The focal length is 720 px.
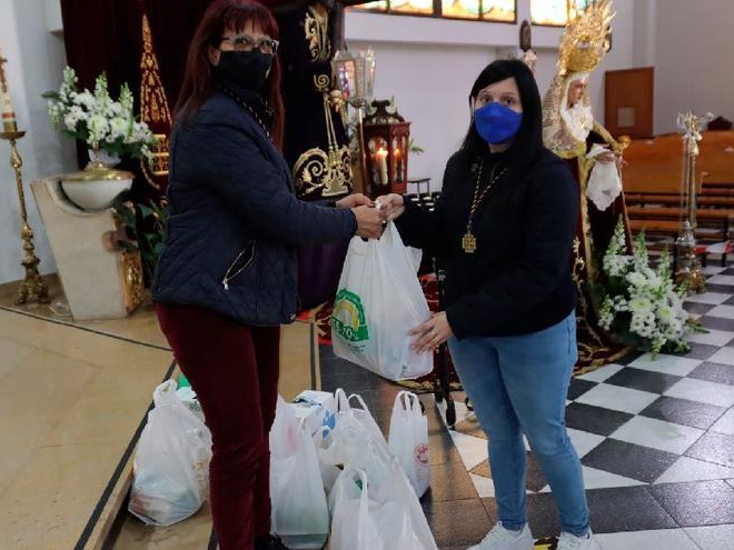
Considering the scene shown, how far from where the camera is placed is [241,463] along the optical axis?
1.67 m

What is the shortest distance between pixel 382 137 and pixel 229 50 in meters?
3.97

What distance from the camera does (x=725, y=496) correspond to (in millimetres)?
2433

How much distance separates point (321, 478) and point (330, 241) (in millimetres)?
821

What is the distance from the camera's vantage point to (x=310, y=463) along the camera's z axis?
80.2 inches

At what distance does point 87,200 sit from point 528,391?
10.7 ft

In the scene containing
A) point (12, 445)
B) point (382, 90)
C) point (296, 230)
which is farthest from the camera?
point (382, 90)

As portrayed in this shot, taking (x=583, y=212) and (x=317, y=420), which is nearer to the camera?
(x=317, y=420)

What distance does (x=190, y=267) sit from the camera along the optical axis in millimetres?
1525

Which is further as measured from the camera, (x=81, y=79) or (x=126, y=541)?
(x=81, y=79)

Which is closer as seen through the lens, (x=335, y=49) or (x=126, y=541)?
(x=126, y=541)

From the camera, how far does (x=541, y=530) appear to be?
7.37ft

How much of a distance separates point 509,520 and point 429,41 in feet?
26.2

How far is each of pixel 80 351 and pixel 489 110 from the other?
276 cm

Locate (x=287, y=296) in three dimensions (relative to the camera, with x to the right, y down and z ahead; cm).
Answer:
(-18, 5, 166)

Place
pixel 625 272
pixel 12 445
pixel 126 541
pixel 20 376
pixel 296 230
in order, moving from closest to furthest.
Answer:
pixel 296 230, pixel 126 541, pixel 12 445, pixel 20 376, pixel 625 272

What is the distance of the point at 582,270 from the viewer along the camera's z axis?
13.5 ft

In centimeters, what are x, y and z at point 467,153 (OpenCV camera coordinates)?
(26, -31, 183)

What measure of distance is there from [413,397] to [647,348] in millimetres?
2151

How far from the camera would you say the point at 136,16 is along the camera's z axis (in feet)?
16.0

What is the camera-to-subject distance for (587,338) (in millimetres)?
4182

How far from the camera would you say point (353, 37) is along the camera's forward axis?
8210 mm

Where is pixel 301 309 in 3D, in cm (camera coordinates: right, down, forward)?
(-17, 9, 185)
